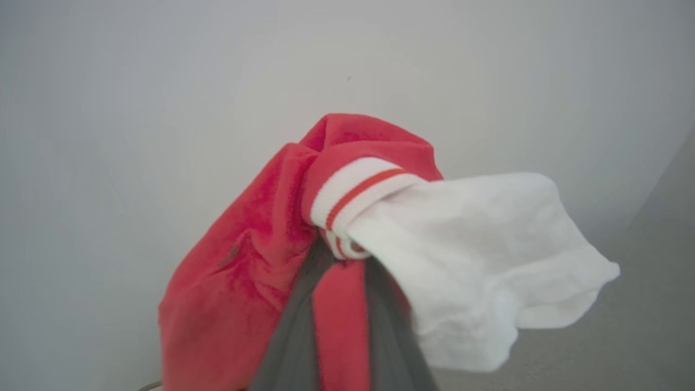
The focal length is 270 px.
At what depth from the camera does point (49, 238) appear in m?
0.395

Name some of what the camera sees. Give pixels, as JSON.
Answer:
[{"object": "garment", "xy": [244, 283]}, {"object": "white sleeve", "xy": [489, 261]}]
